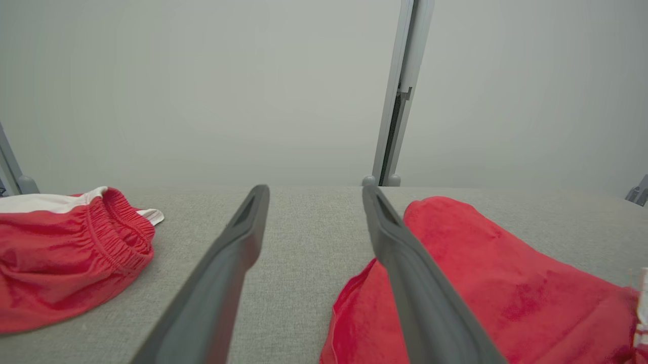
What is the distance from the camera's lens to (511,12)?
1.935 feet

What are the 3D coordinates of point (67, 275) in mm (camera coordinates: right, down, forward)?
(-204, 80, 187)

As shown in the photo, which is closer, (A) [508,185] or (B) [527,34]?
(B) [527,34]

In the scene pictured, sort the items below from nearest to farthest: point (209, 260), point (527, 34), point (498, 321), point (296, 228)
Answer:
1. point (209, 260)
2. point (498, 321)
3. point (296, 228)
4. point (527, 34)

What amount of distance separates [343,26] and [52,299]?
0.644 metres

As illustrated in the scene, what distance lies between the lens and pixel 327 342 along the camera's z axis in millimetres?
177

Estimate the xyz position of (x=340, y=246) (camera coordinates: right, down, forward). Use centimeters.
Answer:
(2.0, 8.2, 28.4)

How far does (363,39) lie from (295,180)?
0.405 m

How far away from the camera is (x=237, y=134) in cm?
64.7

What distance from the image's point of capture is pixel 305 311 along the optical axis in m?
0.209

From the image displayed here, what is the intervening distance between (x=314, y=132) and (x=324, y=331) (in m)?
0.533

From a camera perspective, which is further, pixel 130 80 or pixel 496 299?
pixel 130 80

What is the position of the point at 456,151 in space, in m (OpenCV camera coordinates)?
(0.406, -0.071, 0.749)

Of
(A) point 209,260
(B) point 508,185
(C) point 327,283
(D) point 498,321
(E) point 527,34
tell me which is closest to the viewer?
(A) point 209,260

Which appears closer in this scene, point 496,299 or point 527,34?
point 496,299

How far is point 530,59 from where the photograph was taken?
0.642m

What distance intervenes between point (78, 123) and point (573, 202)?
1.077 meters

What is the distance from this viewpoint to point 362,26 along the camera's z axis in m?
0.573

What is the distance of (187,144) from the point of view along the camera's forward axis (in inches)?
25.30

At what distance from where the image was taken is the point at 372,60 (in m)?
0.609

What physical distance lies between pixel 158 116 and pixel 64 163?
29.2cm

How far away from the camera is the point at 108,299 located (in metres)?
0.205

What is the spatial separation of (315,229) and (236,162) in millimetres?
446
